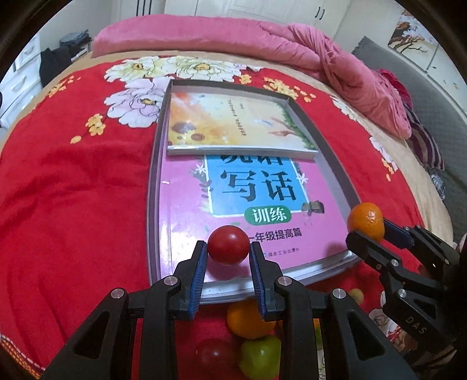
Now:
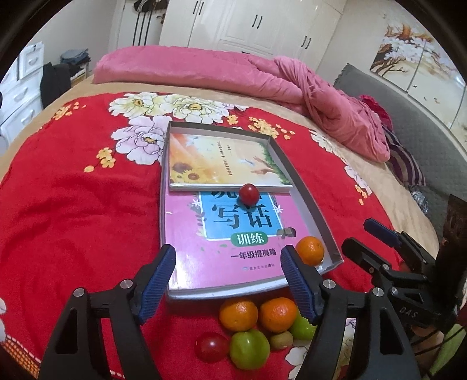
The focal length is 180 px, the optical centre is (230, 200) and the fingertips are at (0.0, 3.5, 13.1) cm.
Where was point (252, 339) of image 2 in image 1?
[267, 349]
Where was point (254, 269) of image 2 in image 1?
[274, 256]
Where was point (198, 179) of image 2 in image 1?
[204, 140]
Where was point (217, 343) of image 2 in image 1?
[221, 353]
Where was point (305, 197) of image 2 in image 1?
[333, 165]
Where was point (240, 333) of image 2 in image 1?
[252, 342]
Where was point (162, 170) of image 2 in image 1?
[157, 129]
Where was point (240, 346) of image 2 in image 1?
[251, 357]
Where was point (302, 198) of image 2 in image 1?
[329, 167]
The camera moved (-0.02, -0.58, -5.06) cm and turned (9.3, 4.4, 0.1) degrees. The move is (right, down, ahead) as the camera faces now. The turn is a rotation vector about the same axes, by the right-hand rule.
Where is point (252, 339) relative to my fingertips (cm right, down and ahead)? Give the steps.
Match in image 1: (267, 349)
Lens distortion: too large to triangulate
Estimated depth ≈ 12.9 cm
Right of the camera ≈ 2.1 cm
Down from the camera ≈ 12.9 cm
From the fingertips = (right, down, depth) - fingertips = (2.1, 12.9, 12.9) - (0.0, 3.5, 13.1) = (2.1, 9.4, -0.2) cm
Between the fingers? no
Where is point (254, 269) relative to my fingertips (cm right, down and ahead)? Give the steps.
Match in image 1: (274, 256)
Lens distortion: too large to triangulate
Estimated depth ≈ 19.7 cm
Right of the camera ≈ 2.8 cm
Down from the camera ≈ 8.1 cm
From the fingertips = (right, down, depth) - fingertips = (2.8, 8.1, 19.7) - (0.0, 3.5, 13.1) = (2.8, 4.6, 6.6) cm
Between the fingers? no
